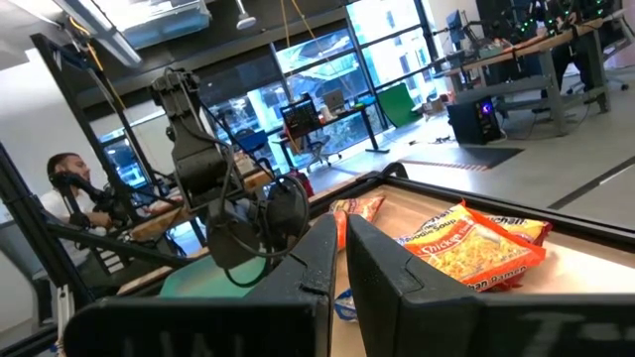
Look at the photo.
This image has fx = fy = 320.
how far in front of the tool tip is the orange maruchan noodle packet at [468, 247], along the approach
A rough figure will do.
21 cm
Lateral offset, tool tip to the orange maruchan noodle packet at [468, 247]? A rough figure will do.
right: 16 cm
